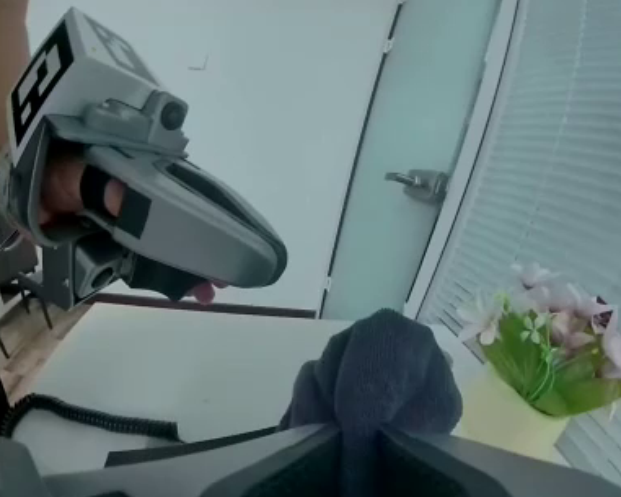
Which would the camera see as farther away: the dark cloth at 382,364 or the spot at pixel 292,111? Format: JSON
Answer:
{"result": "spot at pixel 292,111"}
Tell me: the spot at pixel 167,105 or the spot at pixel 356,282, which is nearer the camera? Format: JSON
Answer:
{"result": "spot at pixel 167,105"}
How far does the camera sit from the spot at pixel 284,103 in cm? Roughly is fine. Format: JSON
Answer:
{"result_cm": 125}
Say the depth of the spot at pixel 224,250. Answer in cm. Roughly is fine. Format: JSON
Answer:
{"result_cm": 11}
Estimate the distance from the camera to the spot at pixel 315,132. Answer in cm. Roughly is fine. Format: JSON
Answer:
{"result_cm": 130}
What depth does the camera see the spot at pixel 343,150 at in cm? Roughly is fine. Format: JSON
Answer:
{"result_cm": 133}
